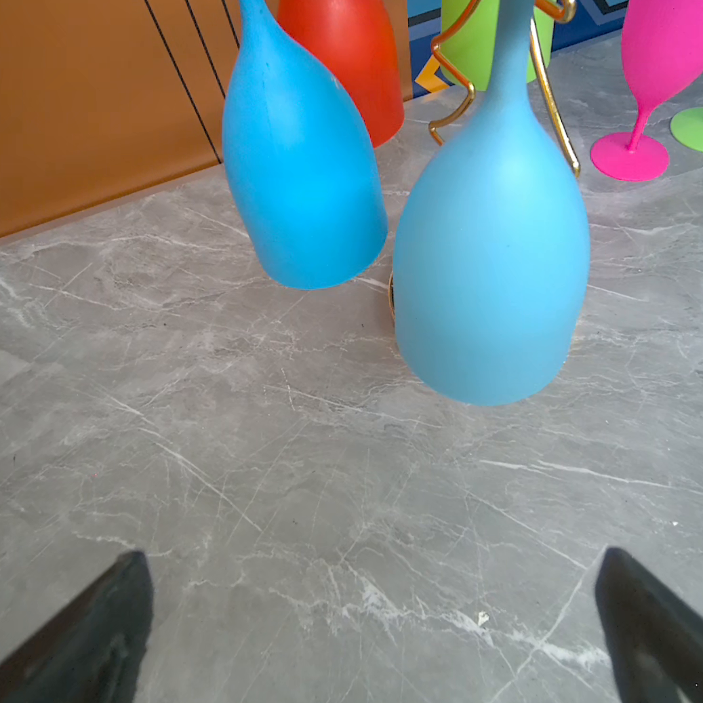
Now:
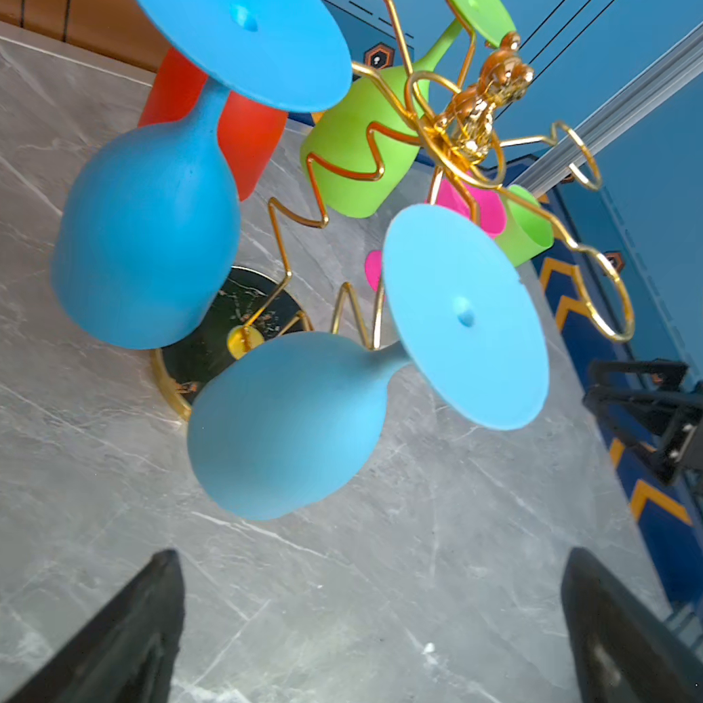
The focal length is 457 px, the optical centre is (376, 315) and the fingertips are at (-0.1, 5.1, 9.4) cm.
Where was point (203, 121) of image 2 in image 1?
[248, 1]
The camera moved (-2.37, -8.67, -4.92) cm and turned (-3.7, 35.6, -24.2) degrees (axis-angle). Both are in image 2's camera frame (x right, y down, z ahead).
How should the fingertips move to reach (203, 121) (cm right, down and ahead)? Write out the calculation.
In image 1: (248, 1)
Lens distortion: small
Without the rotation = (248, 1) rotated by (3.7, -35.6, 24.2) degrees = (62, -283)
Parallax in y = -283 - 121 = -404 px
Pixels from centre = -283 - 315 = -598 px
Depth = (focal length * move down - pixels from centre * move ahead) / parallax = (457 * (-8.67) - (-598) * (-4.92)) / (-404) = (-3962.19 - 2942.16) / (-404) = -6904.35 / (-404) = 17.1 cm
Right of the camera: about -6.5 cm
Down from the camera: about -6.8 cm
From the fingertips = (right, down, depth) - fingertips = (-6.5, -6.8, 17.1) - (-0.1, 5.1, 9.4) = (-6.4, -11.9, 7.7) cm
Would closing now pinch that exact spot? no
